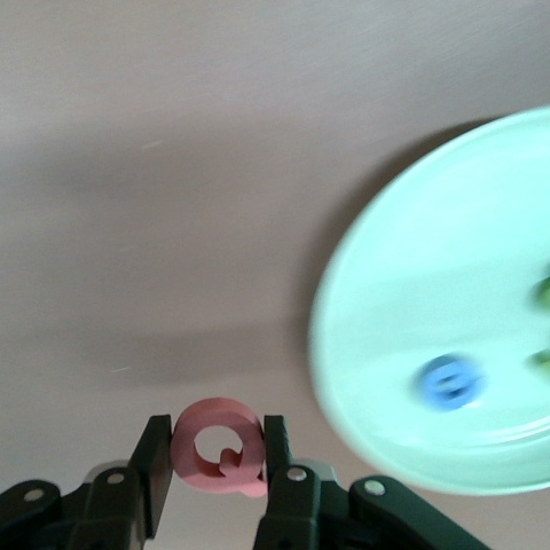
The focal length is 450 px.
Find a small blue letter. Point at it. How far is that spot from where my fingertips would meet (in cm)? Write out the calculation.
Where the fingertips would meet: at (216, 438), depth ≈ 16.4 cm
Small blue letter: at (448, 382), depth ≈ 23.4 cm
Forward = object depth - fingertip depth = 23.4 - 16.4 = 7.0 cm
Right of the fingertips ≈ 11.9 cm
Down from the fingertips ≈ -0.4 cm
Straight-line distance = √(forward² + right² + down²) = √(7.0² + 11.9² + (-0.4)²) = 13.8 cm
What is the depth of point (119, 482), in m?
0.113
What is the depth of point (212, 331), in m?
0.236
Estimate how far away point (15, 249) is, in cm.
22.2
